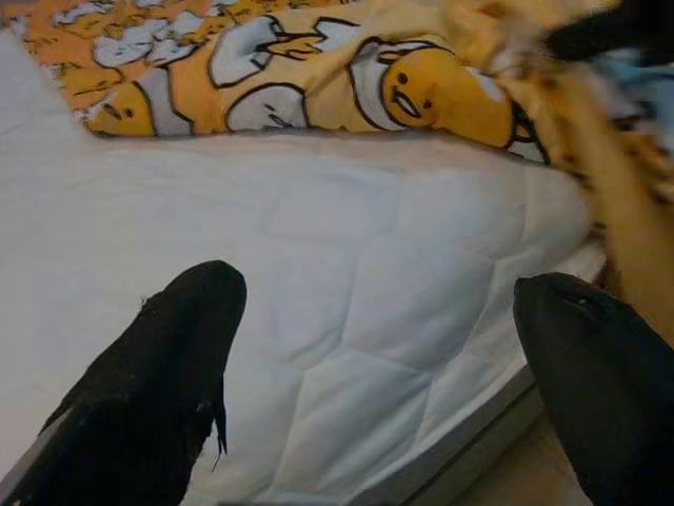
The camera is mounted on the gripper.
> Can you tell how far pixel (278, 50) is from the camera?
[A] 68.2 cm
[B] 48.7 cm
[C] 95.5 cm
B
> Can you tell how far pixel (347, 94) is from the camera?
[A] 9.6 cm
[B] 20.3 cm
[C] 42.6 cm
C
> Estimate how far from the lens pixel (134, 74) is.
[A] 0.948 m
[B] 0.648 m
B
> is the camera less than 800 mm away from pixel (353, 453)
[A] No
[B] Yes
B
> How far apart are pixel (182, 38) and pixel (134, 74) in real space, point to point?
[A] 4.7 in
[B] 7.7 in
A
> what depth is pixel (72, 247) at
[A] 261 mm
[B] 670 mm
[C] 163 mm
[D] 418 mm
D
